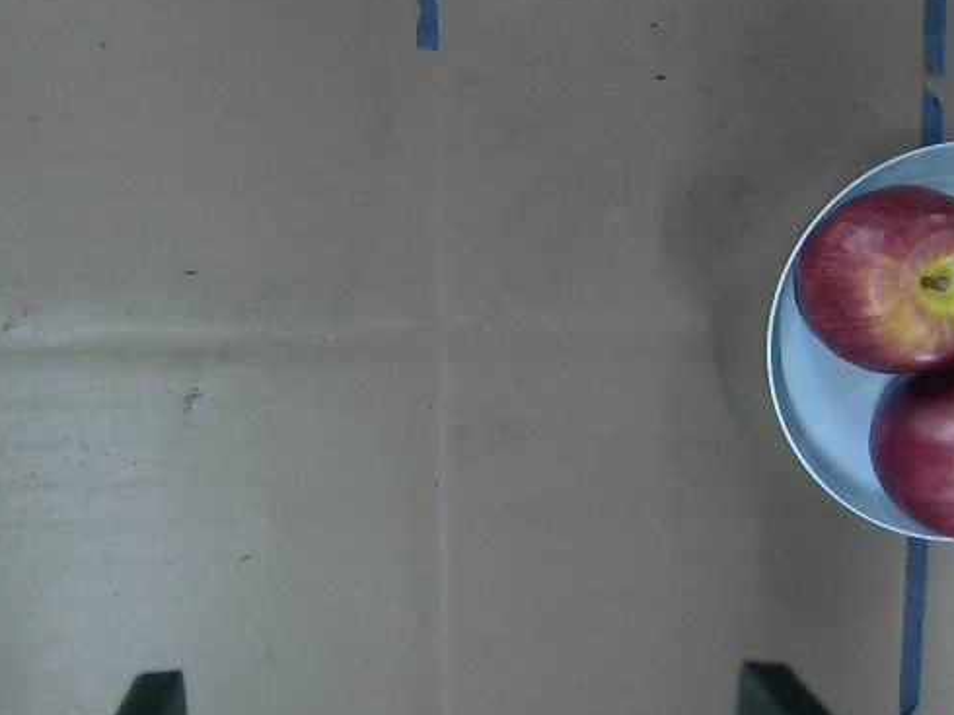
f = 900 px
Is the dark red apple seen at (902, 273) still farther away than 30 cm along the line the tool tip is pointing? (yes/no) Answer: no
Move the jaws to point at the dark red apple seen at (902, 273): how far each way (centimetres)? Answer: 19.0 right and 7.3 up
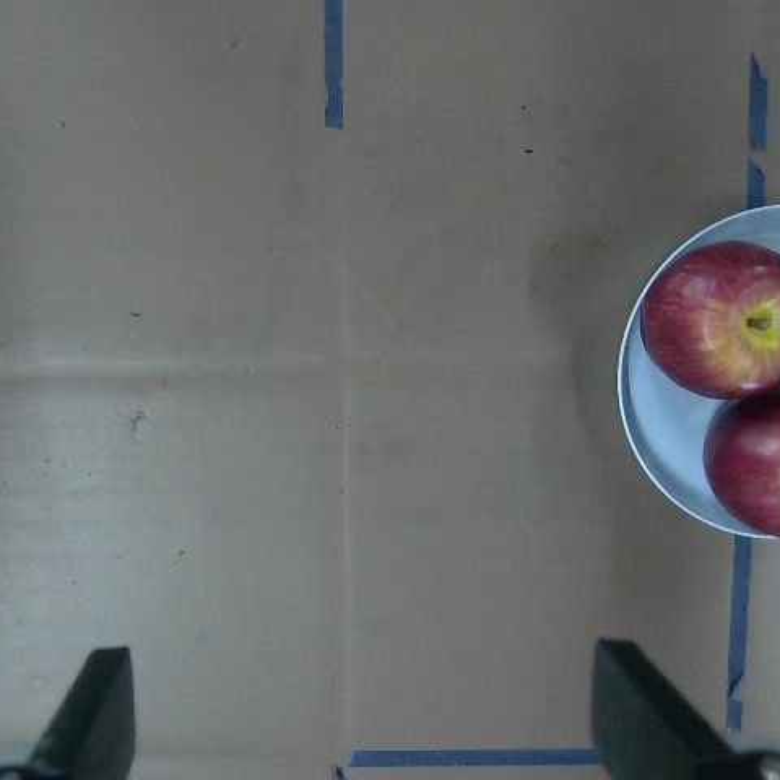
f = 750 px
Is the dark red apple seen at (730, 316) still farther away than 40 cm along the line the tool tip is pointing? (yes/no) Answer: no
Move the jaws to point at the dark red apple seen at (730, 316): how far each way (centimetres)? Answer: 19.0 right and 7.3 up
